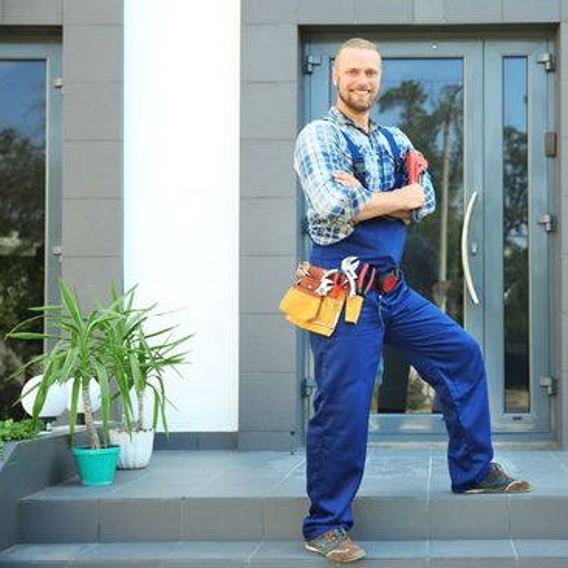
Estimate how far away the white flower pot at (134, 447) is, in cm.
378.5
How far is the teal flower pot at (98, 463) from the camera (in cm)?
346.3
